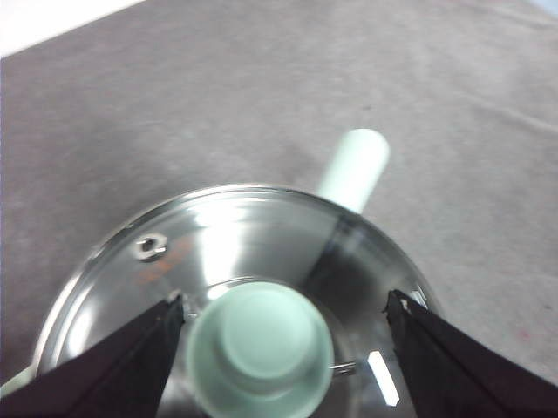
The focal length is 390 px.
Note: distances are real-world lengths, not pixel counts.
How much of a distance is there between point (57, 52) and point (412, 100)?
381 mm

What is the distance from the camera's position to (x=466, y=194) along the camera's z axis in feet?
1.258

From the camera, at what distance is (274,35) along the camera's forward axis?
468 millimetres

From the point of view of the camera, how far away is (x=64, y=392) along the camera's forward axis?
74mm

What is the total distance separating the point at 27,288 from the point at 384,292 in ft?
0.865

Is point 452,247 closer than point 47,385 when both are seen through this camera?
No

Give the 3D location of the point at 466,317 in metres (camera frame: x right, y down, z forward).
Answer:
(0.146, 0.087, 0.322)

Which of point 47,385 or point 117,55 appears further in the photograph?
point 117,55

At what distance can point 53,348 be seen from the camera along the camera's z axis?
147 millimetres

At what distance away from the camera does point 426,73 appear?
465mm

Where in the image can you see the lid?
(234, 278)

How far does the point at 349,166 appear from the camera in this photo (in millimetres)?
238

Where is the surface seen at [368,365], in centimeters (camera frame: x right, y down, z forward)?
(3.4, 6.4, 16.2)

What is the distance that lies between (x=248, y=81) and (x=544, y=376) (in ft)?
1.240

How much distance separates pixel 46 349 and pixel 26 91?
33.1 cm

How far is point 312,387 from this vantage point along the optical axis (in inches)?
4.86

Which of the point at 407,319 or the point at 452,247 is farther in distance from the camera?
the point at 452,247

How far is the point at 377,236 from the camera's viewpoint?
0.586 feet
